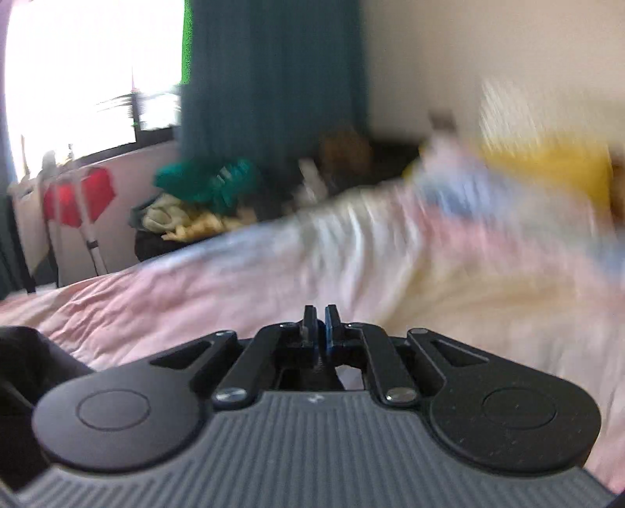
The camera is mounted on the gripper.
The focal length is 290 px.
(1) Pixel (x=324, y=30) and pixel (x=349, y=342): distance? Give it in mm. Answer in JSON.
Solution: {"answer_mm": 2058}
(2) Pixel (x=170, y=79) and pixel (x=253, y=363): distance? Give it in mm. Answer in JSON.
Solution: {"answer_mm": 1948}
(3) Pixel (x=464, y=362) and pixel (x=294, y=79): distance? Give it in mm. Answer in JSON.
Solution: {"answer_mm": 1862}
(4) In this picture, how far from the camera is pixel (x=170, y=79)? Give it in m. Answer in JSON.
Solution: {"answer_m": 1.430}
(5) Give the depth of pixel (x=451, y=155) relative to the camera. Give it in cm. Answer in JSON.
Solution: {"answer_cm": 92.5}
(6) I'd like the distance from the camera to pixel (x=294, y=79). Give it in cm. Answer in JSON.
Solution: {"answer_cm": 159.0}
